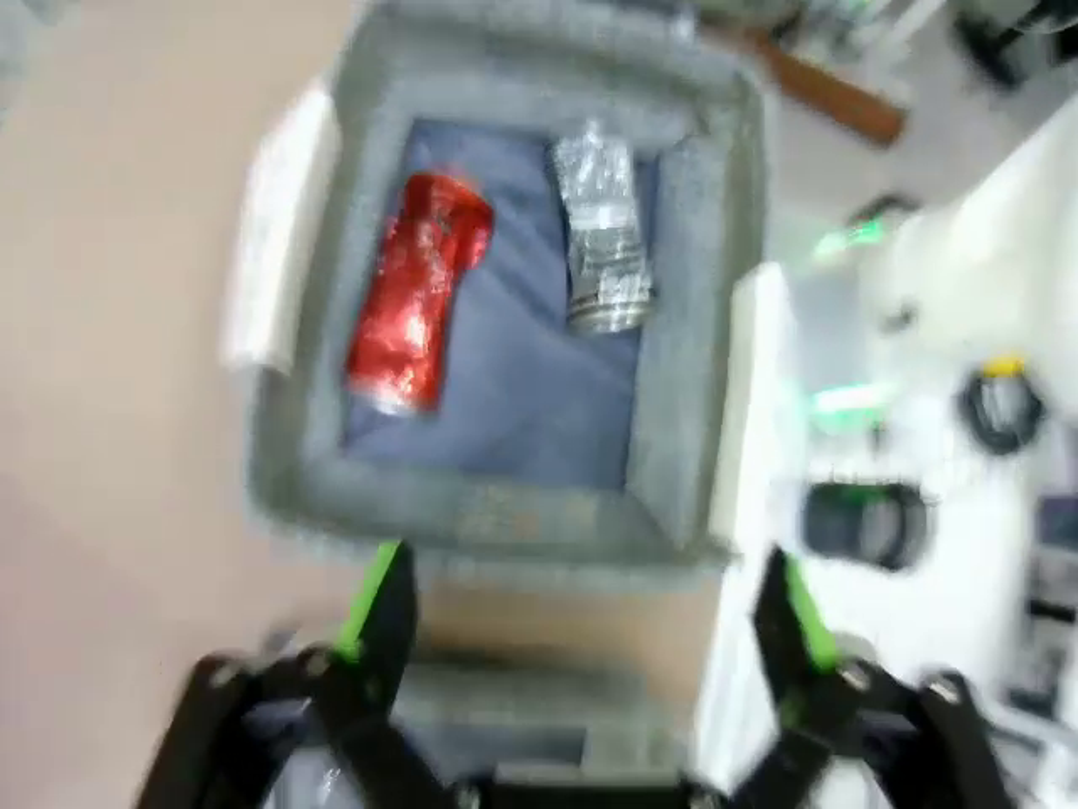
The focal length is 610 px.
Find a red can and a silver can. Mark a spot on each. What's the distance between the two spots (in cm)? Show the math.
Red can: at (416, 292), depth ≈ 29.2 cm
Silver can: at (605, 228), depth ≈ 32.9 cm
Difference across the image ≈ 10.6 cm
Depth difference = 32.9 - 29.2 = 3.7 cm
Distance = √(difference across the image² + depth difference²) = √(10.6² + 3.7²) = 11.2 cm
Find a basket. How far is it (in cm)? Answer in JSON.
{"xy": [507, 514], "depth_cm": 31.6}
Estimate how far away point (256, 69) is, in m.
0.339
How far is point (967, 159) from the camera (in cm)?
144.5
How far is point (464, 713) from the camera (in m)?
0.232
